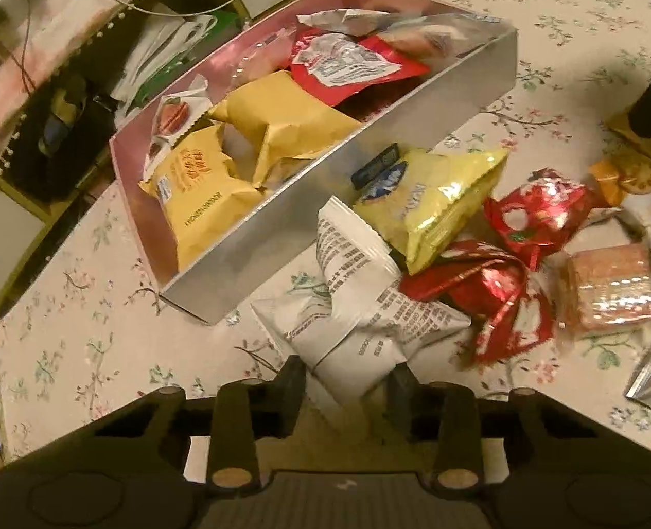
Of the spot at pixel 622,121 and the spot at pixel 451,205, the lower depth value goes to the spot at pixel 451,205.
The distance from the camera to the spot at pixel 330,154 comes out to 0.17 meters.
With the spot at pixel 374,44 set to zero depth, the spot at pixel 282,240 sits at -0.04 meters.
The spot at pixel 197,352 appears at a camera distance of 0.19 meters.
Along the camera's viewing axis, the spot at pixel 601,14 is 0.22 meters out.
